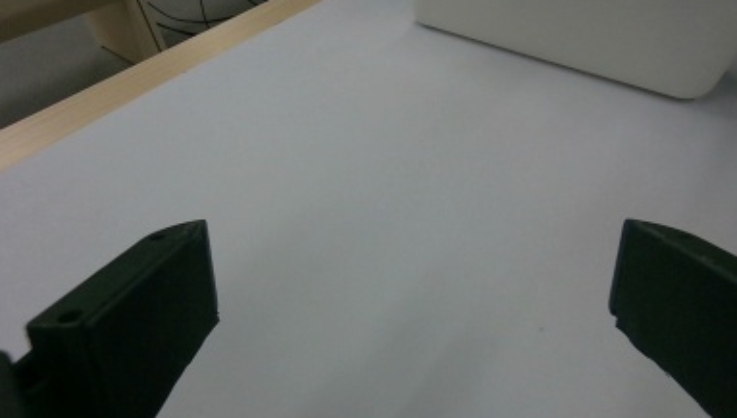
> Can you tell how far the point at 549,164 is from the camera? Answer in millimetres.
279 mm
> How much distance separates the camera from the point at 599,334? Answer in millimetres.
199 mm
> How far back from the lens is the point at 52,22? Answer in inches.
53.3 in
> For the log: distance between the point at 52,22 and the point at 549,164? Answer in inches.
65.5 in
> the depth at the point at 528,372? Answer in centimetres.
18.8 cm
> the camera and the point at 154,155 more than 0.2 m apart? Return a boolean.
true
